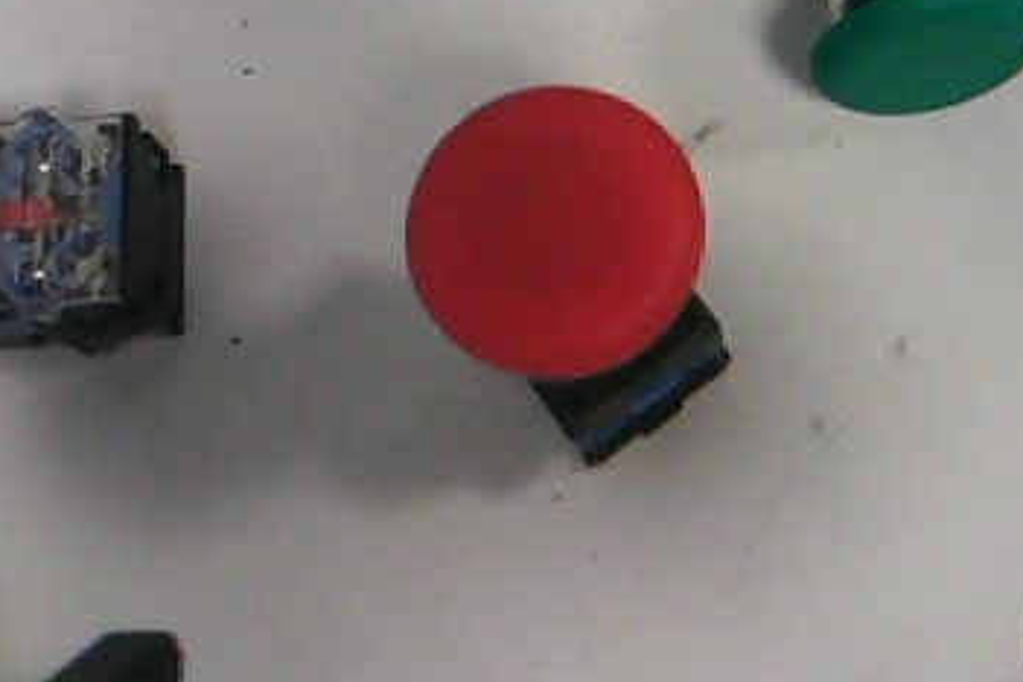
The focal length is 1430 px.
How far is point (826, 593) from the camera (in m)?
0.248
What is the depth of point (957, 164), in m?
0.259
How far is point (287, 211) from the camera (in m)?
0.267
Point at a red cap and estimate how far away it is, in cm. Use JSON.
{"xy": [558, 208], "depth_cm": 17.9}
